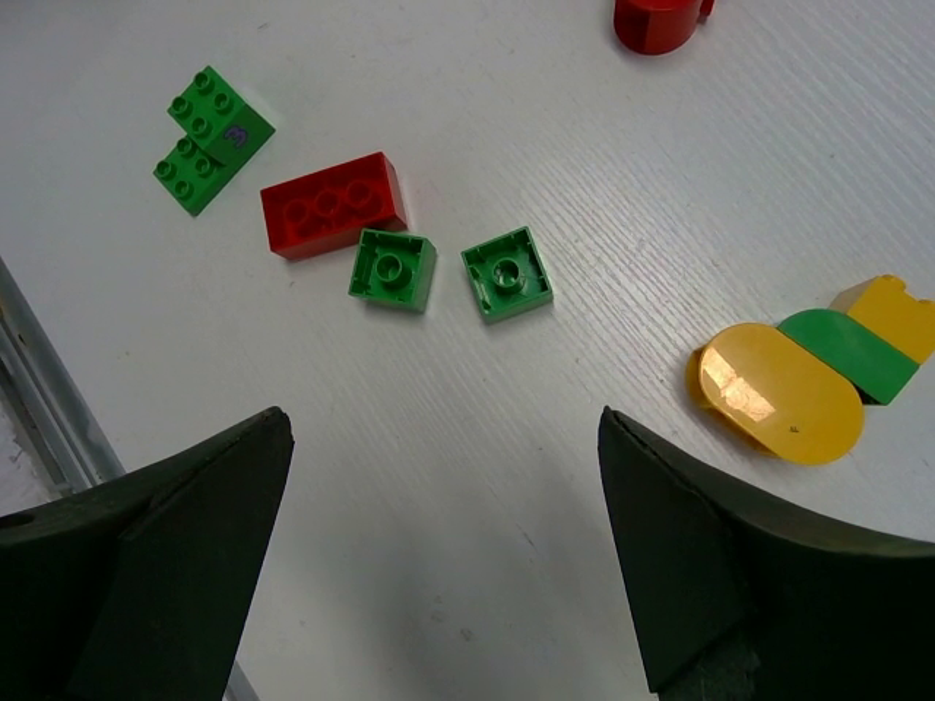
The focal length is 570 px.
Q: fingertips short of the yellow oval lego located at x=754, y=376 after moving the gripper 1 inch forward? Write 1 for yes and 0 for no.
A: 1
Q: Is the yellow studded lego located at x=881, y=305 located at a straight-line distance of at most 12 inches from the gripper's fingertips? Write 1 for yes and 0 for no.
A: 1
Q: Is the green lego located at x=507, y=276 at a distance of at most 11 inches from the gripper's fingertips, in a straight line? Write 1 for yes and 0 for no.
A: 1
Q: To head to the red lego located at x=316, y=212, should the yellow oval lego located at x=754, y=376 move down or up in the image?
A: up
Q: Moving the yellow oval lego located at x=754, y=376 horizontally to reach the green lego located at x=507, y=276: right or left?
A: left
